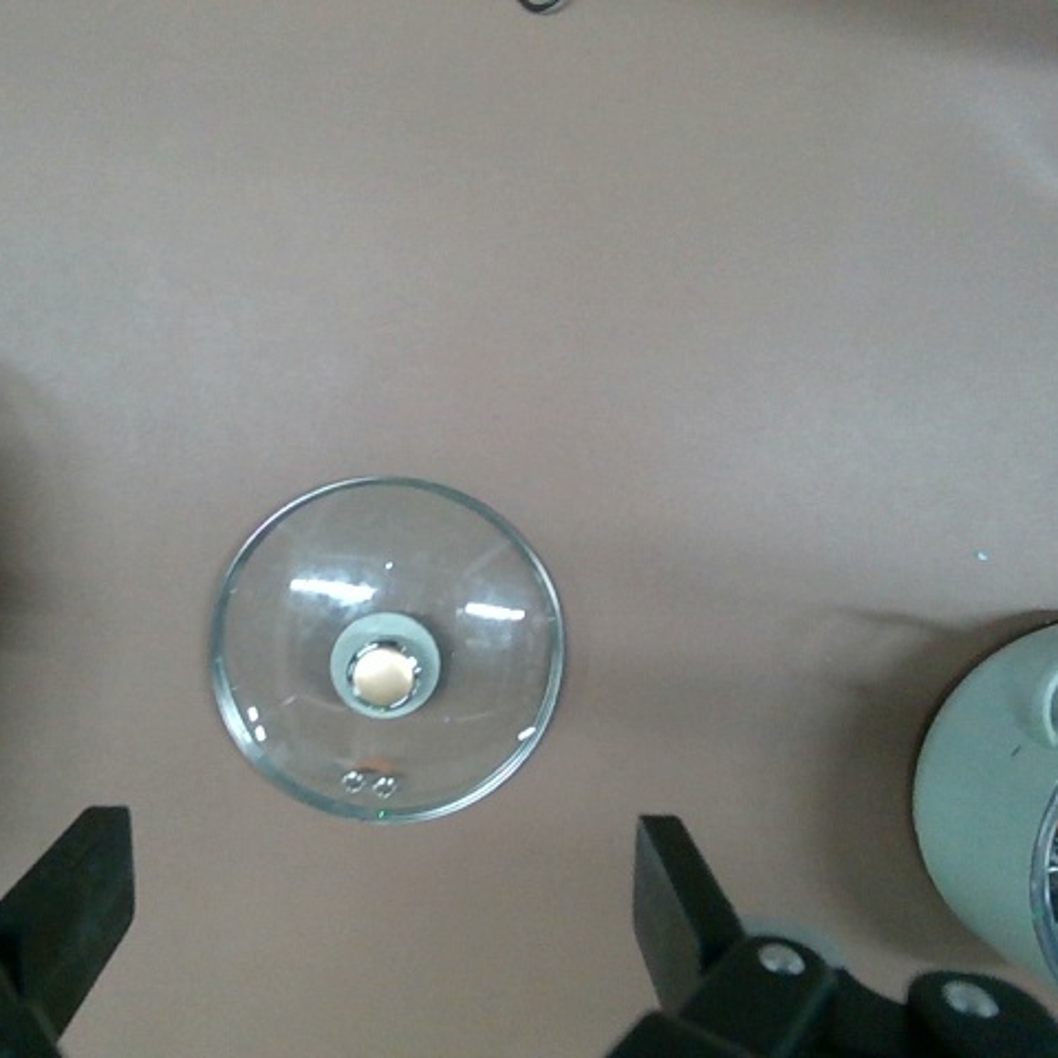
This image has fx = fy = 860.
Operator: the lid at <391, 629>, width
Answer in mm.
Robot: 240
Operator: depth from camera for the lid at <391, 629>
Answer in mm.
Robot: 571
